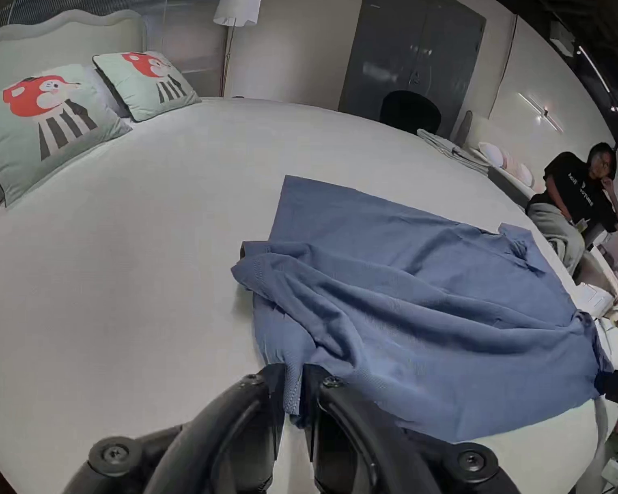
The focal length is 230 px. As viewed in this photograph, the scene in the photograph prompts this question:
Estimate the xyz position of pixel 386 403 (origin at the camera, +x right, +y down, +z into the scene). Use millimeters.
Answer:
(52, 100, 121)

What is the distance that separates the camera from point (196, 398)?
11.1 centimetres

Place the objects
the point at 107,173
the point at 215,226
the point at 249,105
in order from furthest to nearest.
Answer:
the point at 249,105, the point at 107,173, the point at 215,226

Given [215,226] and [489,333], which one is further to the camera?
[215,226]

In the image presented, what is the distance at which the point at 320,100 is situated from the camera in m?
2.36

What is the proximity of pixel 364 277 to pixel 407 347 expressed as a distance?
7.3 centimetres

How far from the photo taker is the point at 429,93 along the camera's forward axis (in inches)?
85.54

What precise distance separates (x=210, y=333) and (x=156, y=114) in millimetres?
906

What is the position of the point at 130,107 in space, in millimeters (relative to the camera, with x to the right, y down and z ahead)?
(-617, -523, 561)

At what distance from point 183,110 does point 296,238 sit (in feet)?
2.92

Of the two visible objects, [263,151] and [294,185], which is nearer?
[294,185]

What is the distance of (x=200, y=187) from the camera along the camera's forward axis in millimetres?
288

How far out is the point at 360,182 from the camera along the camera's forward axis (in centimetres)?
37.8

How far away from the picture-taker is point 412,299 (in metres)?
0.19

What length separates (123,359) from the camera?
11.4 cm

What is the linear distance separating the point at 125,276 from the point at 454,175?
0.84 m

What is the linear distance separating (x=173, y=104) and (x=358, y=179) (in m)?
0.85

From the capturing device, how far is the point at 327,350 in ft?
0.48

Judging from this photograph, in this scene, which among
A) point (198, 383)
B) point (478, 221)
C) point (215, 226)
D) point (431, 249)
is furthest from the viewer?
point (478, 221)

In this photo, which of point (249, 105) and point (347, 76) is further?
point (347, 76)

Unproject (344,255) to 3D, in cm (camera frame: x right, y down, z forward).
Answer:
(3.5, 0.8, 22.4)

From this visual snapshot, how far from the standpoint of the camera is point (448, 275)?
0.23 metres

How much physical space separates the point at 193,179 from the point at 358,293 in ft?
0.92
